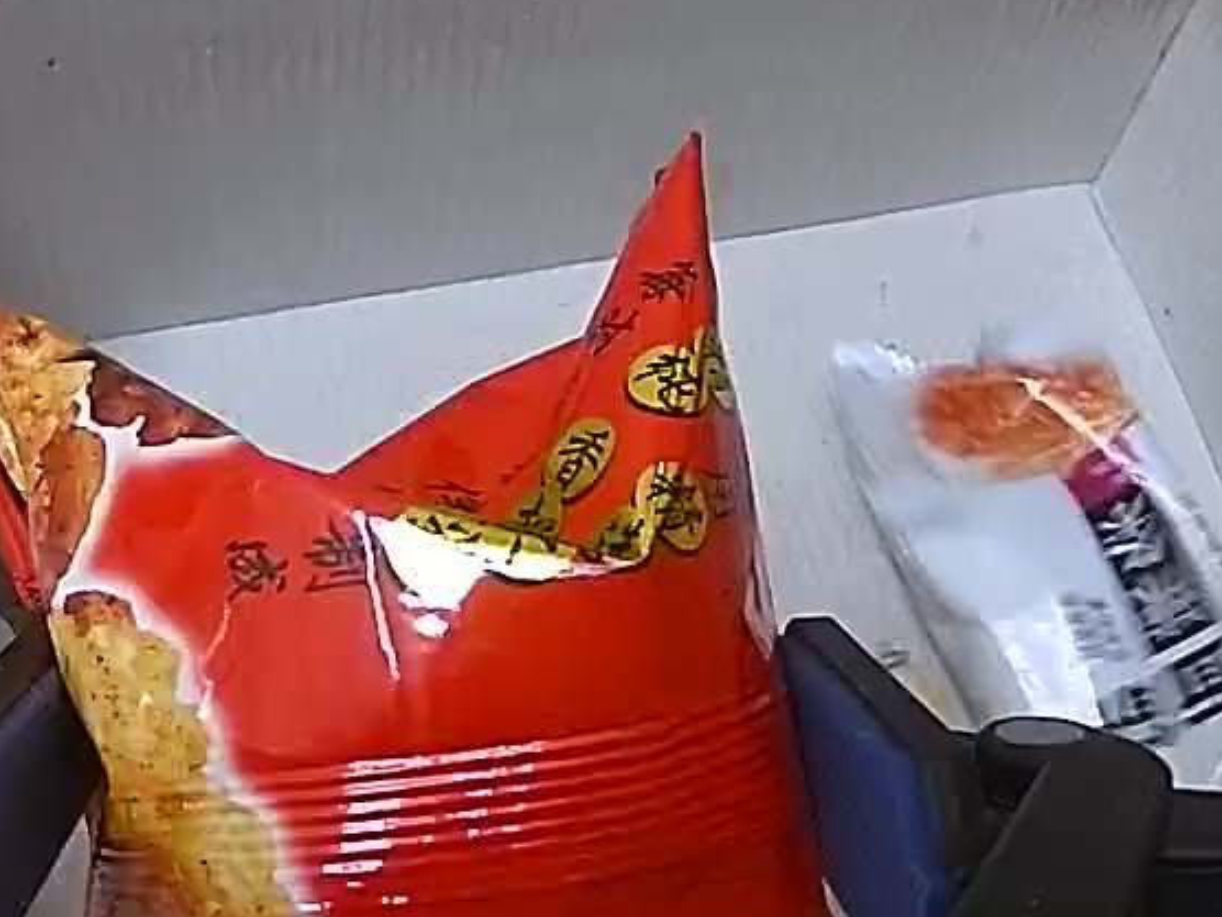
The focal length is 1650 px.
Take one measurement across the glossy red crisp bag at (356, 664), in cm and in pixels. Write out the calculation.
Real span ≈ 5.4 cm
Endpoints: (80, 710), (766, 596)
Span in pixels = √((766 − 80)² + (710 − 596)²) = 695 px
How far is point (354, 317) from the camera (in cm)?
33.5
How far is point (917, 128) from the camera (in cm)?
33.5
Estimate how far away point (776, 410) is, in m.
0.331
